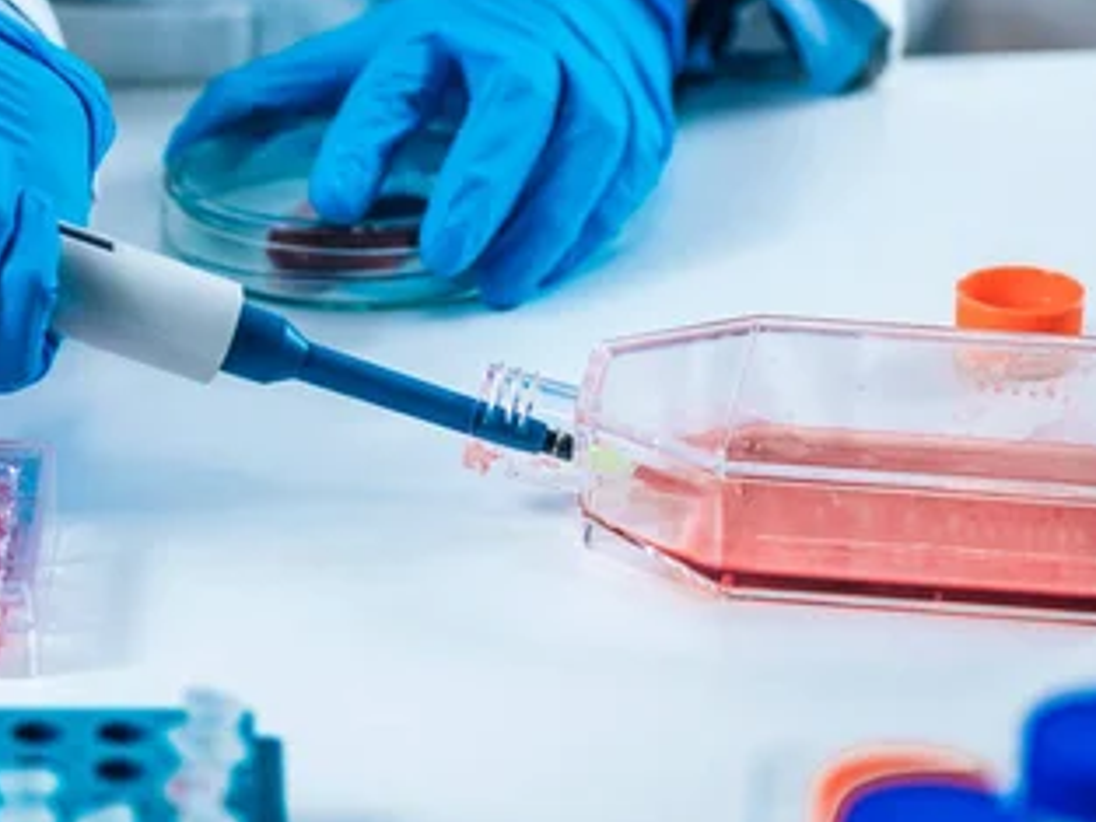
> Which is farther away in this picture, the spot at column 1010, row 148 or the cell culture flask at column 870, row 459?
spot at column 1010, row 148
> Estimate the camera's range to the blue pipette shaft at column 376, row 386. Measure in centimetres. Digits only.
98.7
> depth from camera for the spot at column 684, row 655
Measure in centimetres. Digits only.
90.4
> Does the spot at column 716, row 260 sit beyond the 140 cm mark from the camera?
no
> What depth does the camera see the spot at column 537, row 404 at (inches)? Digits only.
38.4
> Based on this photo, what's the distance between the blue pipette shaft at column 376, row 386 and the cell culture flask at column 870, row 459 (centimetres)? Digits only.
11.9
